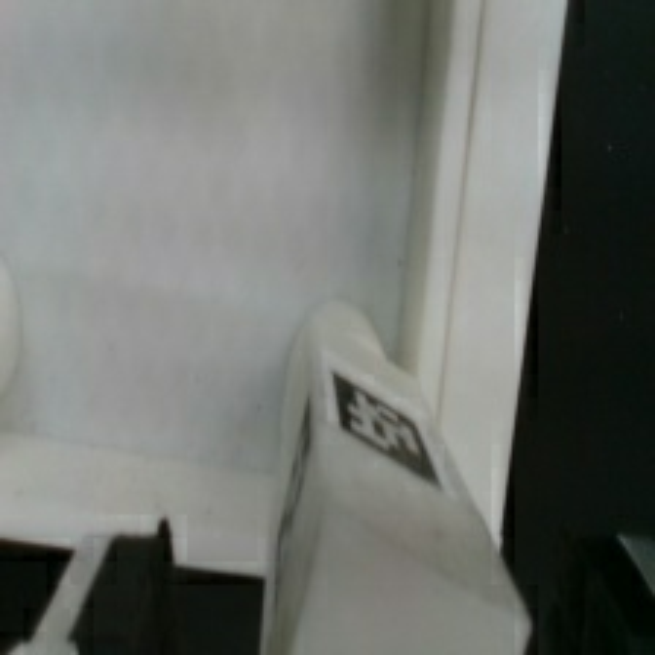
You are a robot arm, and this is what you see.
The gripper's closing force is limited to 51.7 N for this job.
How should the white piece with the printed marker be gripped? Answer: By its sides, keeping the marker uncovered.
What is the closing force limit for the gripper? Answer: The closing force limit is 51.7 N.
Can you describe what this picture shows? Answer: A white, blocky piece with a black-and-white square marker stands against a pale panel with a raised white rim, with dark areas to the right and along the bottom.
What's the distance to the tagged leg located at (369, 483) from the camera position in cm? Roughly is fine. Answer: 7cm.
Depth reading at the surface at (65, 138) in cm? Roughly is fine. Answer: 14cm.
